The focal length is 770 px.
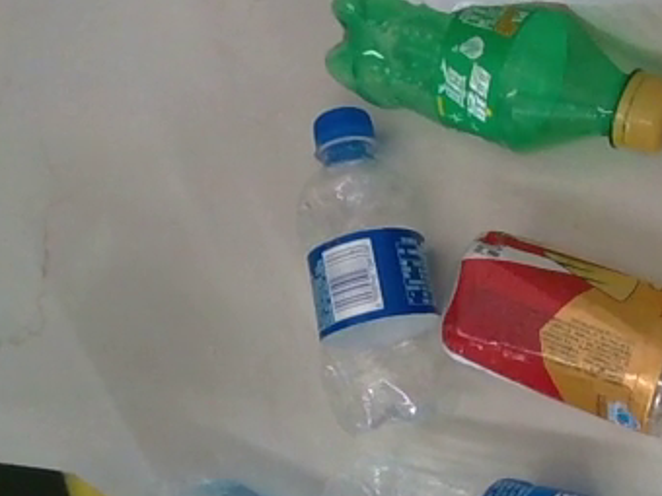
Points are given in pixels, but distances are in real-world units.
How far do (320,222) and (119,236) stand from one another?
198mm

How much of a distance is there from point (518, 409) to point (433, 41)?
6.66 inches

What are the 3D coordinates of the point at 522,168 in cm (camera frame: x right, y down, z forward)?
(9.1, -3.8, 35.7)

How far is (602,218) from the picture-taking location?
0.33 m

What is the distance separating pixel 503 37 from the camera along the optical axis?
0.999ft

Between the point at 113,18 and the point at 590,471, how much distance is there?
416 mm

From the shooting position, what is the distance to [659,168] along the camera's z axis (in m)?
0.32

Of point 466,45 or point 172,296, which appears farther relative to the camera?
point 172,296

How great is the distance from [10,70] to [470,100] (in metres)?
0.41

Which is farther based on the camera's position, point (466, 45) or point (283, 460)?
point (283, 460)

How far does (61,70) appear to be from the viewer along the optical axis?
55.9cm

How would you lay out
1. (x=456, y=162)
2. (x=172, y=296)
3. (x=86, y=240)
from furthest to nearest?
(x=86, y=240) → (x=172, y=296) → (x=456, y=162)

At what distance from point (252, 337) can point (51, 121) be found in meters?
0.24

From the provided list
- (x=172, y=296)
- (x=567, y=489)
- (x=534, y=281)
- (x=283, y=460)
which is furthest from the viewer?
(x=172, y=296)

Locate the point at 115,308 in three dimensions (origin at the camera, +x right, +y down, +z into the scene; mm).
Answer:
(-137, 39, 507)

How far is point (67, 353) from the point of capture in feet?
1.74

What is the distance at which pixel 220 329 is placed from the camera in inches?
17.90

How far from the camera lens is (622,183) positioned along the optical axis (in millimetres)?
329

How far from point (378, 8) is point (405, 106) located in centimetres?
4.4

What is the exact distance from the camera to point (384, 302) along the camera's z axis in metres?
0.33

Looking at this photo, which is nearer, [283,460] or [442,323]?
[442,323]

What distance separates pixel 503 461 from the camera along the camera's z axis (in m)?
0.35

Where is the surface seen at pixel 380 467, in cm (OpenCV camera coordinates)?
(2.4, 10.8, 36.9)
